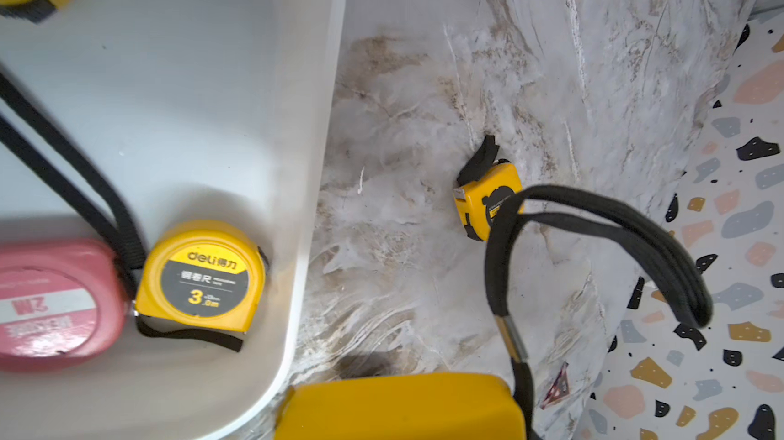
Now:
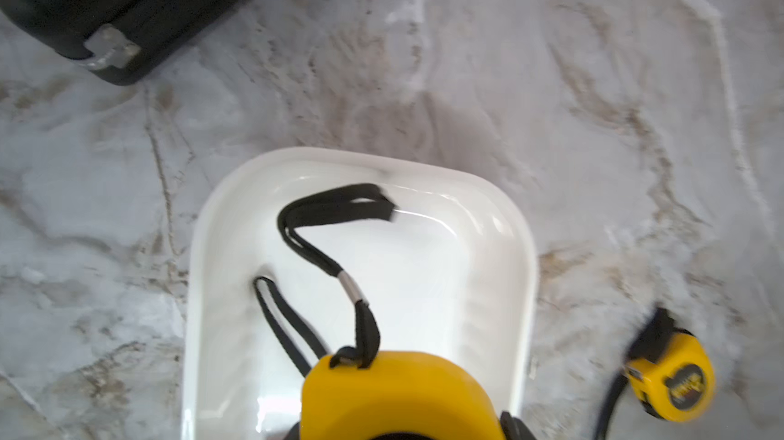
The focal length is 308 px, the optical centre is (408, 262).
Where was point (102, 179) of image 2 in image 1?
out of view
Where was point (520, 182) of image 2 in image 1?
out of view
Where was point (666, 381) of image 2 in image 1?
[484, 199]
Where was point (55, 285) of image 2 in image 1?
out of view
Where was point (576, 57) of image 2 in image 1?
out of view
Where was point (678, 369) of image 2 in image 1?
[494, 189]
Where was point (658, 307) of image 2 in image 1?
[486, 135]
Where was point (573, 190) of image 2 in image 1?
out of view
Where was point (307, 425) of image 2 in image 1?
moved
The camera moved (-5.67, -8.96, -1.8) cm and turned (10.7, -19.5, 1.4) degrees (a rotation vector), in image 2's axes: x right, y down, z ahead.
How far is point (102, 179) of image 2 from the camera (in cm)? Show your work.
Same point in image 1: out of view, so can't triangulate
Depth by eye ≈ 17.6 cm
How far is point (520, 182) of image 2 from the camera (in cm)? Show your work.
Same point in image 1: out of view, so can't triangulate
Depth by eye ≈ 22.2 cm
